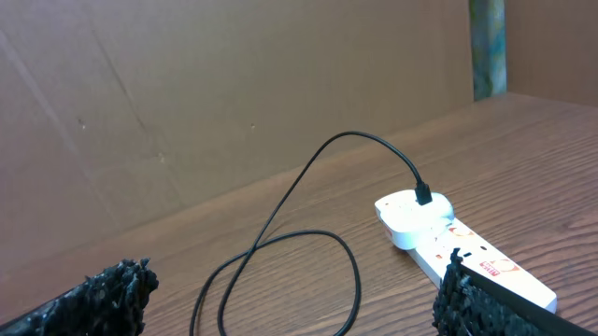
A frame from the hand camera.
In the photo, the plug at (422, 195) is found to the right of the gripper.
For the fingers to line up with the strip at (467, 252), the hand should shift 159 mm to the right.
Depth-wise, along the approach, the plug at (422, 195) lies in front of the fingers by 195 mm.
Counting only the direction the gripper points, the strip at (467, 252) is ahead of the jaw tips by 152 mm.
